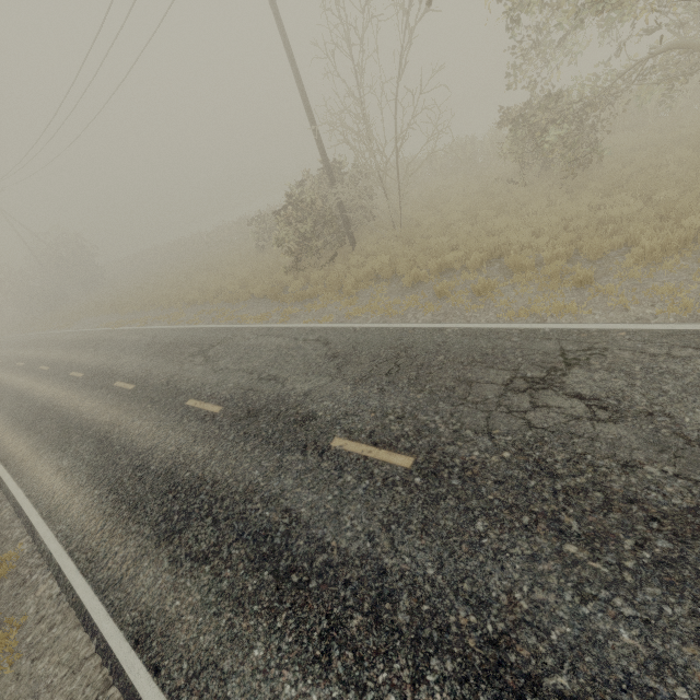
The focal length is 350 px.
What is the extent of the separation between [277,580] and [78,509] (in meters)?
5.44

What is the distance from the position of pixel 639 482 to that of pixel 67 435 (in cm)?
1303

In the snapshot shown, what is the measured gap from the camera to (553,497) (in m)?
3.94

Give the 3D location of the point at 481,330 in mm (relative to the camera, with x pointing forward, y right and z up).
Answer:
(7113, 2679, 389)

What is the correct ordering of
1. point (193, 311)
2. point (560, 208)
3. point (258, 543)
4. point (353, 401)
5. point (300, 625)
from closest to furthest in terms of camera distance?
point (300, 625)
point (258, 543)
point (353, 401)
point (560, 208)
point (193, 311)

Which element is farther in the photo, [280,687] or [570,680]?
[280,687]

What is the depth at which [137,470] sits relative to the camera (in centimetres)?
741

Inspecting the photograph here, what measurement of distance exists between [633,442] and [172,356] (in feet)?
41.5

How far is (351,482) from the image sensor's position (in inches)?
201

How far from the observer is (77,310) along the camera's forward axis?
30219mm

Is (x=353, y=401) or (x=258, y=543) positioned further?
(x=353, y=401)

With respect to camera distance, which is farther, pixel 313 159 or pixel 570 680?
pixel 313 159

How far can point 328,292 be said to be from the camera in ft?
40.5

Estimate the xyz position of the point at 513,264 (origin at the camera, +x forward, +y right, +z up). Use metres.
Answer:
(8.62, 4.03, 2.11)

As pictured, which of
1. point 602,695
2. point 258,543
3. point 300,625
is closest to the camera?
point 602,695

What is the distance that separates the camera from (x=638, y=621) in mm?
2920

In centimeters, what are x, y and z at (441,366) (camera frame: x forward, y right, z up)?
(655, 171, -32)

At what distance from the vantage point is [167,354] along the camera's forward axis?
1257cm

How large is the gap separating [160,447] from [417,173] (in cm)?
2055

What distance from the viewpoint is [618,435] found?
13.9 ft

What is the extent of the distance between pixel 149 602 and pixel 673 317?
29.8ft
